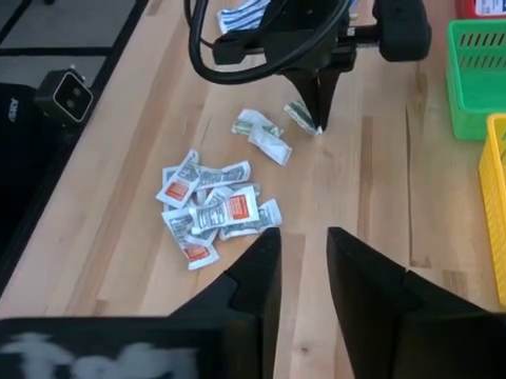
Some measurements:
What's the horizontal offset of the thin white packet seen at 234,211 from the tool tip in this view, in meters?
left by 0.051
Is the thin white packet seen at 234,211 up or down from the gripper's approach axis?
down
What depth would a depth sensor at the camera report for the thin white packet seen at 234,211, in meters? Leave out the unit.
0.312
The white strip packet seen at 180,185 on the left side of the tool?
yep
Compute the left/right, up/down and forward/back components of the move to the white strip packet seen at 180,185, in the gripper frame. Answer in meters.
left by 0.107, down by 0.061 and forward by 0.222
